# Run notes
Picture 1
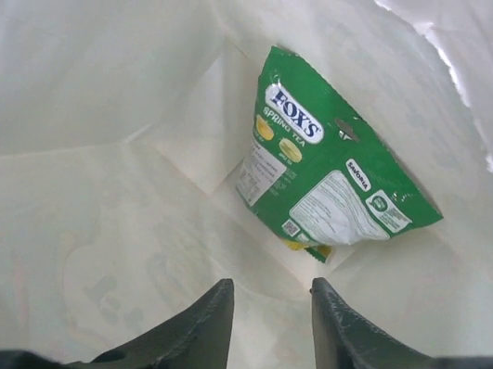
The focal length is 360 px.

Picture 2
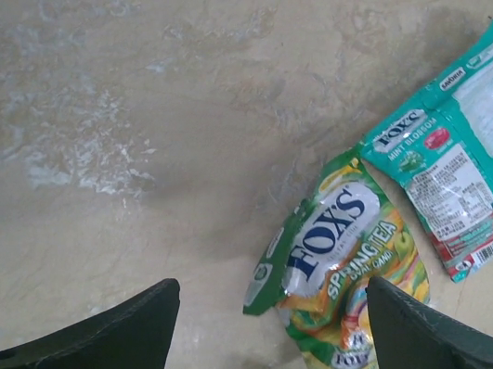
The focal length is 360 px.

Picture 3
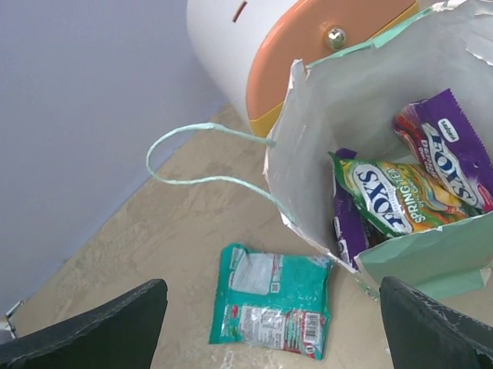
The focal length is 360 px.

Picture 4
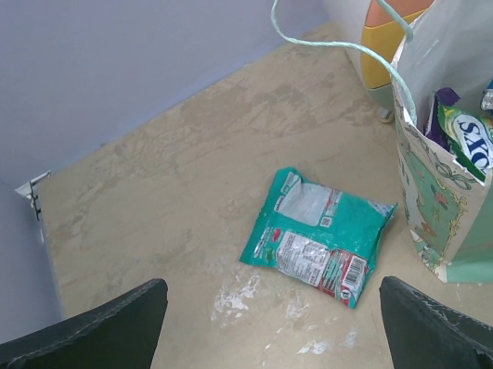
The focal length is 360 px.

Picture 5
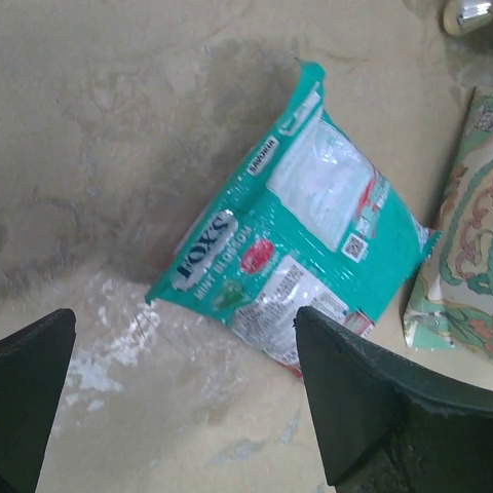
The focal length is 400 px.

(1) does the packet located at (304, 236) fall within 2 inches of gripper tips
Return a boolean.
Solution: False
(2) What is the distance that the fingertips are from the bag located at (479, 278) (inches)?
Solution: 7.8 inches.
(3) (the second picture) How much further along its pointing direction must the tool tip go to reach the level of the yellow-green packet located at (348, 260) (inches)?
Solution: 1.9 inches.
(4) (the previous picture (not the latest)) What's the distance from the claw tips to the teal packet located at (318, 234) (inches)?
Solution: 10.8 inches.
